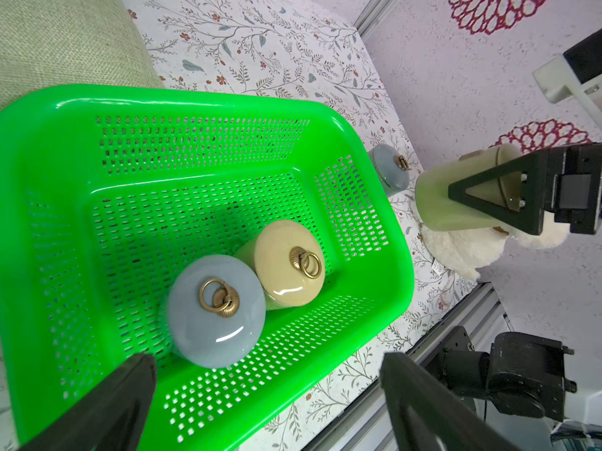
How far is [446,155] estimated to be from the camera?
0.676 meters

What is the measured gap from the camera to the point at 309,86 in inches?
19.54

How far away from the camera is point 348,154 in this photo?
356 millimetres

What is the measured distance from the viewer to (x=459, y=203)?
0.295m

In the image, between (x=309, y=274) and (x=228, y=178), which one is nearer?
(x=309, y=274)

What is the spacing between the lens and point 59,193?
19.3 centimetres

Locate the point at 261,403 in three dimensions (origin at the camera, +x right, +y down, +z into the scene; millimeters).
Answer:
(-29, 117, 177)

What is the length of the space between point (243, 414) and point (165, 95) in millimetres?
243

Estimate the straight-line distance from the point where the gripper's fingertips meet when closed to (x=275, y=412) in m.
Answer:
0.111

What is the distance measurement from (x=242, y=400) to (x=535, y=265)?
66.3cm

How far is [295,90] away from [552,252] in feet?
1.954

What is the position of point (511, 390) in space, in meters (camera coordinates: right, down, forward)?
(0.265, 0.196, 0.349)

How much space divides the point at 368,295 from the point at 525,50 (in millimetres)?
584

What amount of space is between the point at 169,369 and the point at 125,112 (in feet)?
0.704

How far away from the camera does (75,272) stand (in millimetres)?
190

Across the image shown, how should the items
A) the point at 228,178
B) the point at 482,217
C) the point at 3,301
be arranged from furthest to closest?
the point at 228,178, the point at 482,217, the point at 3,301

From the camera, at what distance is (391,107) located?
66.3 centimetres

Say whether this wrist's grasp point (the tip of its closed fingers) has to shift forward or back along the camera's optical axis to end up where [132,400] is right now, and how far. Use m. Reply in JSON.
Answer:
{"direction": "back", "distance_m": 0.019}

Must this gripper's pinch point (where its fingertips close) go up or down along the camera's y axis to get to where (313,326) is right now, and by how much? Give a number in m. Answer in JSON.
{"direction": "down", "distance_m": 0.050}

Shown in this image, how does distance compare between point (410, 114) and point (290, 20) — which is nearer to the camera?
point (290, 20)

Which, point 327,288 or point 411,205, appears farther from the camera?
point 411,205

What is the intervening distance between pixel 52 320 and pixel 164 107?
0.169 m

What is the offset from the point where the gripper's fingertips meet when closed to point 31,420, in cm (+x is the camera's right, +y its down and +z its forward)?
(-12.3, 4.0, 1.7)

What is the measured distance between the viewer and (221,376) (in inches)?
8.36

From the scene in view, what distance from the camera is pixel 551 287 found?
56.5 centimetres

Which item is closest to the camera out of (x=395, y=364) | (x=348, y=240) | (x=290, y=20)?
(x=395, y=364)

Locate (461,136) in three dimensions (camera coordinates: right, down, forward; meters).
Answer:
(0.380, -0.200, 0.645)
